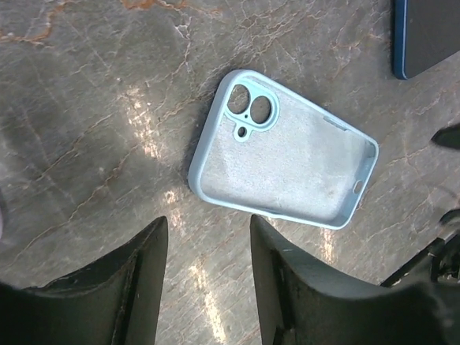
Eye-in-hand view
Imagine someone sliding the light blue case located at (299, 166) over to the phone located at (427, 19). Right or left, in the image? Right.
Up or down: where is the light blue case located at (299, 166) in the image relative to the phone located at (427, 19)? Down.
